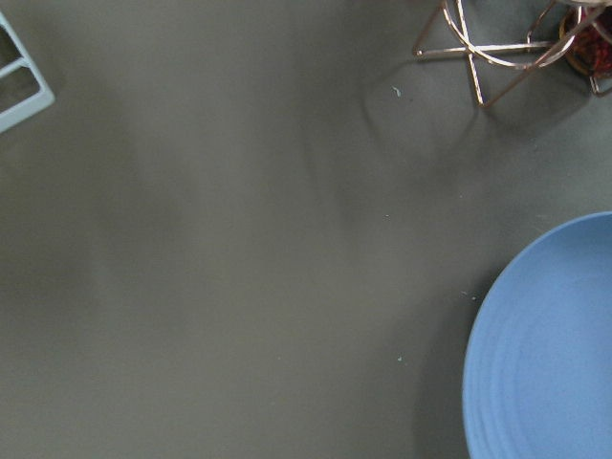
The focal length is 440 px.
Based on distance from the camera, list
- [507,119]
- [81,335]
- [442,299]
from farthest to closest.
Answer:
[507,119], [442,299], [81,335]

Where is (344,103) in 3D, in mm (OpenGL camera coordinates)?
(26, 87, -301)

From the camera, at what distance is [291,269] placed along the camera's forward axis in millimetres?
282

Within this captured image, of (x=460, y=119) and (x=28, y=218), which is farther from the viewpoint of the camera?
(x=460, y=119)

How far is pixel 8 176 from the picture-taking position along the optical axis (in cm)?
27.5

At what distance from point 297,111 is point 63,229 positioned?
0.544 feet

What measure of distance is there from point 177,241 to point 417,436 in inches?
7.52

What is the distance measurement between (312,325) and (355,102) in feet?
0.496

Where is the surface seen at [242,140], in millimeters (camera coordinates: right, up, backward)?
(-42, 60, -291)

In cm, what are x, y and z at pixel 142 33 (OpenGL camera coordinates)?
(-10.9, 13.2, -29.6)

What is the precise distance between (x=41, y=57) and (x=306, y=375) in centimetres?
26.6

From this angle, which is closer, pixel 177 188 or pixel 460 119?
pixel 177 188

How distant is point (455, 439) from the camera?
27.5 cm

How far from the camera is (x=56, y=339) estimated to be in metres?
0.264

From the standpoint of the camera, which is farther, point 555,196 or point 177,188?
point 555,196

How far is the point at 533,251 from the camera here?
0.276m

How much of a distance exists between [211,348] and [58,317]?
0.093 metres

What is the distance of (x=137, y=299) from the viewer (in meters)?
0.271

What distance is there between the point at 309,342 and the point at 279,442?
60mm

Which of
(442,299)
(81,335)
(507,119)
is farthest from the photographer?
(507,119)

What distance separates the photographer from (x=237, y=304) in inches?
10.85

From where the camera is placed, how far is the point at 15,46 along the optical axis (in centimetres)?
28.5

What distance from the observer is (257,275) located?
0.279 m
